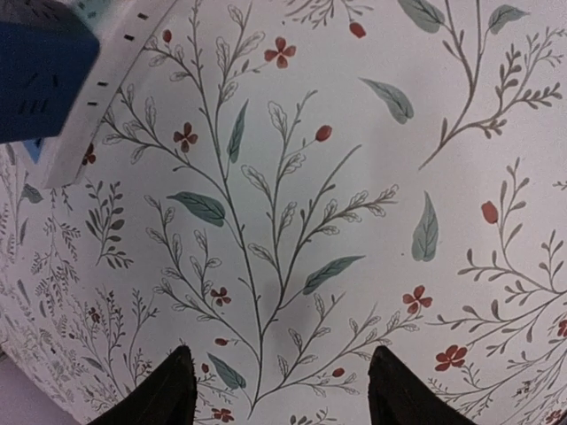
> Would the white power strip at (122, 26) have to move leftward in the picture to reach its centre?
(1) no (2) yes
(1) no
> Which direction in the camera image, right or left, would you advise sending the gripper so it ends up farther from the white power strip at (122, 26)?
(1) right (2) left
(1) right
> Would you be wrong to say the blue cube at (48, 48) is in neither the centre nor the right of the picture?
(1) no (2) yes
(1) no
